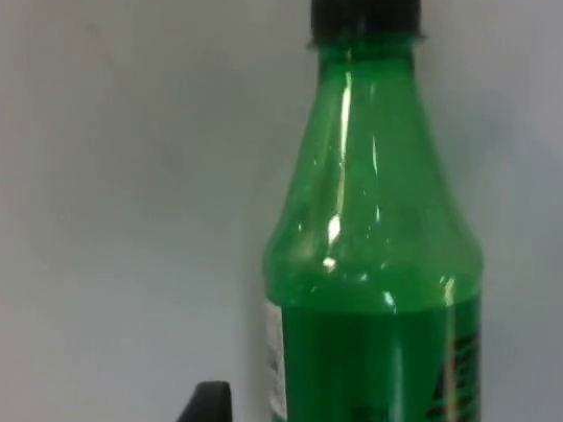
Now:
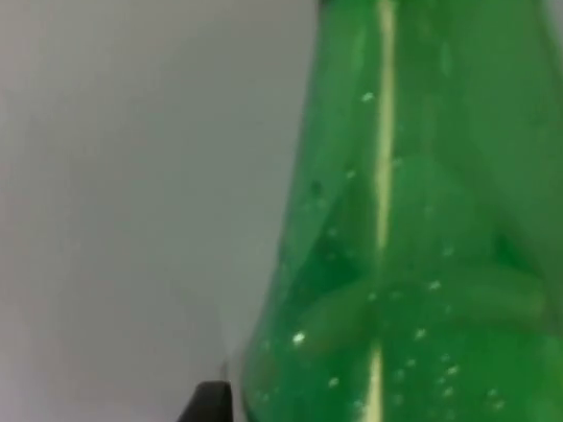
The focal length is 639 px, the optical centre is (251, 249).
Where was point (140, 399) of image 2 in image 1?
[201, 301]
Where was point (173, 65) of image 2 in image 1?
[240, 107]
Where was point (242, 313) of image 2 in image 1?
[265, 252]
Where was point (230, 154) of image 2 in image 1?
[266, 157]
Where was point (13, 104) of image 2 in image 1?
[153, 120]
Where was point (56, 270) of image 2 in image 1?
[163, 216]
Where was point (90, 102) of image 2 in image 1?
[194, 123]
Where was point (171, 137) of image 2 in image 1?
[235, 145]
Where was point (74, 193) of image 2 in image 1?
[179, 172]
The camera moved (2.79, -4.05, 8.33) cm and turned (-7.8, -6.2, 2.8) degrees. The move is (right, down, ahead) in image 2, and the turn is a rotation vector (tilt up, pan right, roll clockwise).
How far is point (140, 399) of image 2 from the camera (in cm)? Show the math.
In image 1: (201, 301)
Lens distortion: small
Corrected for the turn = (201, 301) rotated by (7.8, 6.2, -2.8) degrees = (271, 214)
Disparity in y = 214 - 399 = -185 px
Pixels from centre = 214 - 249 = -35 px
Depth = (focal length · move down - pixels from centre · move ahead) / disparity = (639 · (-4.05) - (-35) · 8.33) / (-185) = (-2587.95 - (-291.55)) / (-185) = -2296.4 / (-185) = 12.4 cm
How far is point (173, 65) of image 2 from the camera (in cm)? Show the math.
In image 1: (240, 107)
Lens distortion: small
Corrected for the turn = (240, 107) rotated by (7.8, 6.2, -2.8) degrees = (301, 11)
Disparity in x = 301 - 173 = 128 px
Pixels from centre = 301 - 251 = 50 px
Depth = (focal length · move right - pixels from centre · move ahead) / disparity = (639 · 2.79 - 50 · 8.33) / 128 = (1782.81 - 416.5) / 128 = 1366.31 / 128 = 10.7 cm
